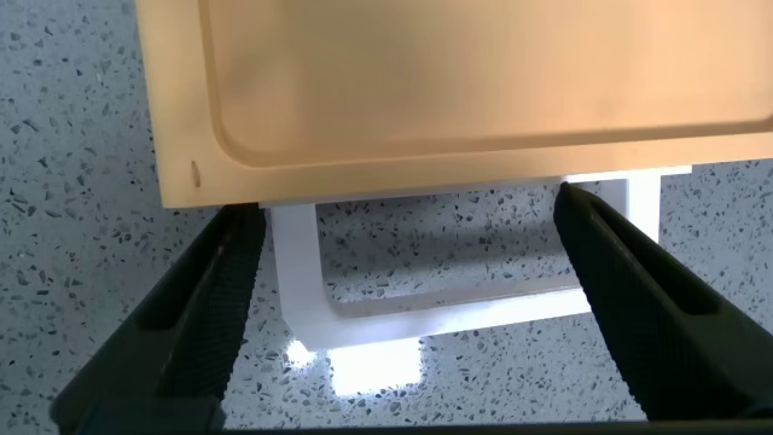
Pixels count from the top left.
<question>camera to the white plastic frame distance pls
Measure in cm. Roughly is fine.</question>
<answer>Close to 13 cm.</answer>
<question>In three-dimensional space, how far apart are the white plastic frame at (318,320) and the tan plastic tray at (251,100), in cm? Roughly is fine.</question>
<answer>Approximately 8 cm.</answer>
